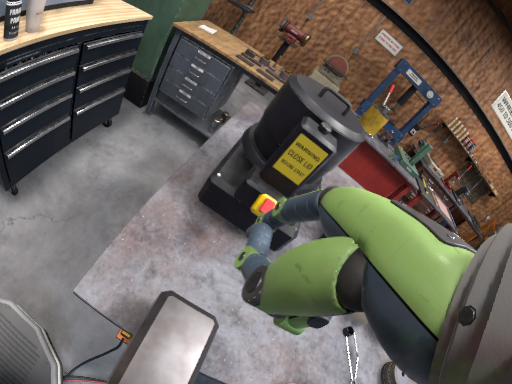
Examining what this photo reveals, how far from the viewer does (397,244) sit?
0.208 ft

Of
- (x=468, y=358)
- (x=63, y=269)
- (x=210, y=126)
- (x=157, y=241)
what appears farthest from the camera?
(x=210, y=126)

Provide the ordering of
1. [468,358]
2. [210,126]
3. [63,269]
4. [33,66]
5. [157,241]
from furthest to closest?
[210,126], [63,269], [33,66], [157,241], [468,358]

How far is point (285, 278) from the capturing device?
9.2 cm

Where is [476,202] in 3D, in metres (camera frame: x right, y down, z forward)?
(4.483, 0.213, 3.954)

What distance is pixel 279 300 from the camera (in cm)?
9.6

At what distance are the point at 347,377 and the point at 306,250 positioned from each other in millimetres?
806

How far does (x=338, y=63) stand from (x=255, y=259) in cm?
365.4

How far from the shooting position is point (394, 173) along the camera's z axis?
2.297 m

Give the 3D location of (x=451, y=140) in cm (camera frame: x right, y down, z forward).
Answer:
(336.3, -88.6, 353.6)

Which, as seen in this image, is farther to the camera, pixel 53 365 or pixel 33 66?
pixel 33 66

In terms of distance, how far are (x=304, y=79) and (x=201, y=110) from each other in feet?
4.659

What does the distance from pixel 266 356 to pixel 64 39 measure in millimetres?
1431

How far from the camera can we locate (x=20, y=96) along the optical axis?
2.388ft

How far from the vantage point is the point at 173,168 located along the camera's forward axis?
6.337ft

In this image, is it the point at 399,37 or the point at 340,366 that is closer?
the point at 340,366

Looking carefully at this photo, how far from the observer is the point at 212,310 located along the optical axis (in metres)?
0.572

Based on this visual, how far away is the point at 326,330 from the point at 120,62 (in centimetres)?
173.5

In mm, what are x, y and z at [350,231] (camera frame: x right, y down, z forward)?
(33, 14, 85)

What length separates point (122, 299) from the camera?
1.555ft

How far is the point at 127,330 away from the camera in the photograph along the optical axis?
0.439 meters

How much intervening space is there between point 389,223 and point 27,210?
1719mm

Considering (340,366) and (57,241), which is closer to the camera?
(340,366)
